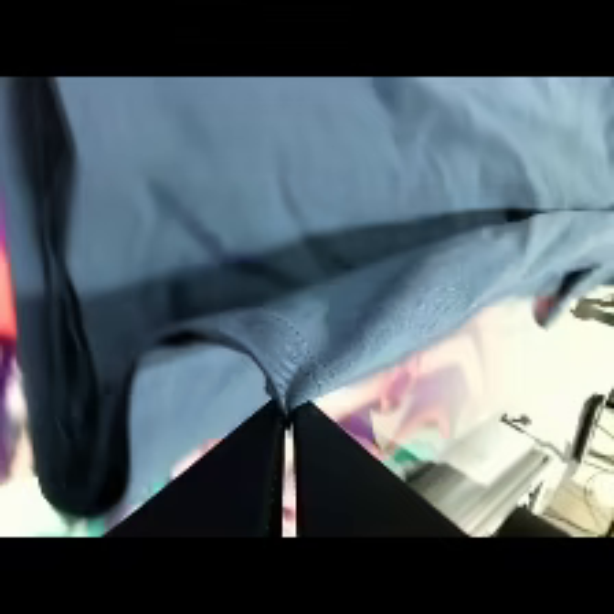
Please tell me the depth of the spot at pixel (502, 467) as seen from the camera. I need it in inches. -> 29.9
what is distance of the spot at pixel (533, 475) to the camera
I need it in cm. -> 82.6
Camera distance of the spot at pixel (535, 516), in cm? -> 82.1
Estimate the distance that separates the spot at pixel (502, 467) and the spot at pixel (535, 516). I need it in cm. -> 11.4
